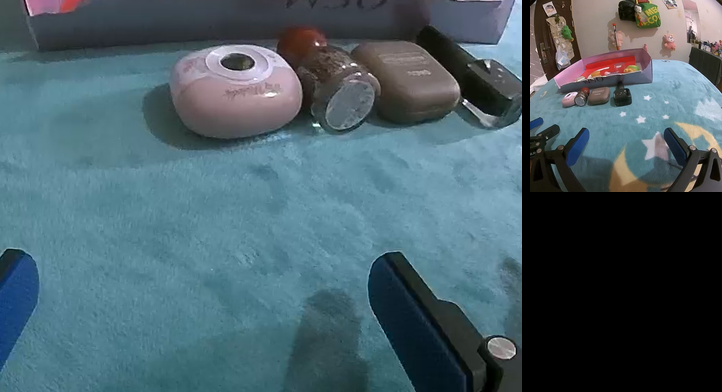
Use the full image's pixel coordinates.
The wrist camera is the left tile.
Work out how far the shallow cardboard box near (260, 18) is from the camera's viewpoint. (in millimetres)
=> It's roughly 209 mm from the lens.
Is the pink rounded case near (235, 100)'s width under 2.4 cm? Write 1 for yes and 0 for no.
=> 0
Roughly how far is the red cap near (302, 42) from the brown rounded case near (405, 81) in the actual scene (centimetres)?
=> It comes to 5.0 cm.
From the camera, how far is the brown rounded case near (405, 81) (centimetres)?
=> 17.4 cm.
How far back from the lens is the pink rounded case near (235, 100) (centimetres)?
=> That's 15.4 cm.
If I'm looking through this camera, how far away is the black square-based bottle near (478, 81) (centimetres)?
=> 18.3 cm, roughly.
